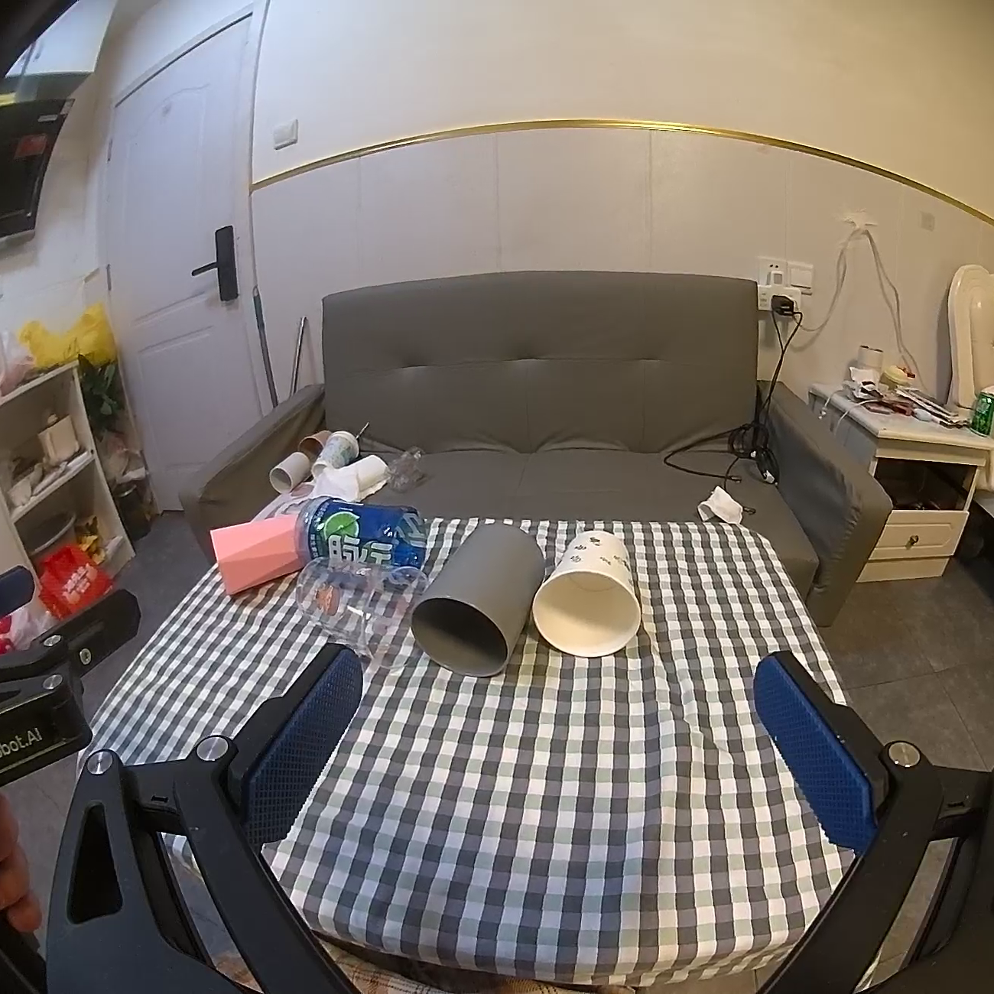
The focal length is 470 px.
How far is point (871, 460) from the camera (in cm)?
91.7
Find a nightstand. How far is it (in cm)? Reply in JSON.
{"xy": [924, 519], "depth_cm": 98.8}
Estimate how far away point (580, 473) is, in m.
1.024
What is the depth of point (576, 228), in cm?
102.7
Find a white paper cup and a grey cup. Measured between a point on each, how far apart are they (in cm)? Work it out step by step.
White paper cup: pixel (588, 612), depth: about 31.7 cm
Grey cup: pixel (498, 564), depth: about 30.9 cm
Difference across the image: about 6.9 cm
Depth difference = 31.7 - 30.9 = 0.8 cm
Straight-line distance = sqrt(difference across the image^2 + depth difference^2) = sqrt(6.9^2 + 0.8^2) = 6.9 cm
